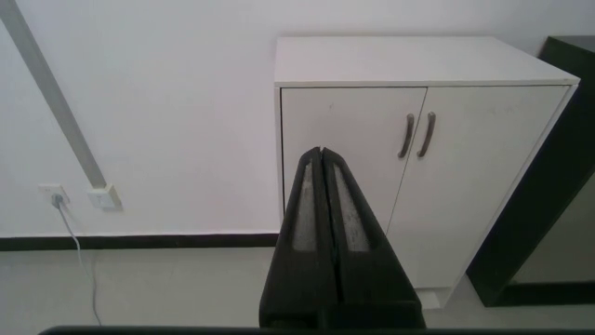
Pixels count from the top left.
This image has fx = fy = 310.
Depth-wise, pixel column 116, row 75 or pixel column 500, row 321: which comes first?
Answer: pixel column 116, row 75
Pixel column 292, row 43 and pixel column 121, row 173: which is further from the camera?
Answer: pixel column 121, row 173
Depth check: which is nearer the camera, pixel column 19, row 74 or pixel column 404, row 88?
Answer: pixel column 404, row 88
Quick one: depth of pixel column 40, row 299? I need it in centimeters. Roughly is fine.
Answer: about 98 centimeters
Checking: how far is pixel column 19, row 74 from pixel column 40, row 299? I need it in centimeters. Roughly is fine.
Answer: about 71 centimeters
